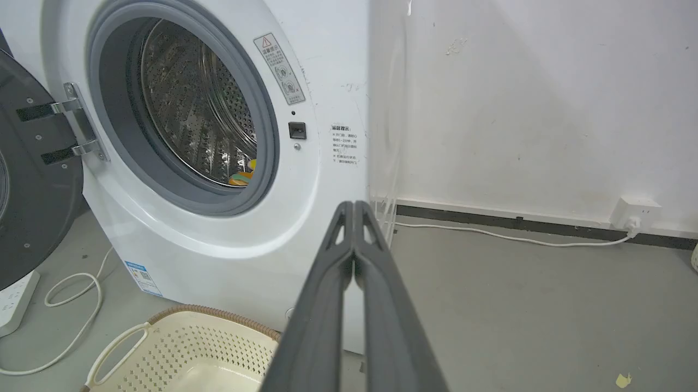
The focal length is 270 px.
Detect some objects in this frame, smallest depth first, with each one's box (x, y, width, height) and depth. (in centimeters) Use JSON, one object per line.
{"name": "beige plastic laundry basket", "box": [81, 305, 199, 87], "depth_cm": 52.9}
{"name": "white washing machine", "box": [0, 0, 410, 330], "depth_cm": 62.5}
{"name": "white wall socket", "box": [610, 196, 51, 36], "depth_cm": 72.4}
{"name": "white power cord", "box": [395, 218, 244, 29], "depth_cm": 72.6}
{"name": "white power plug", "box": [624, 216, 17, 22], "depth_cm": 72.6}

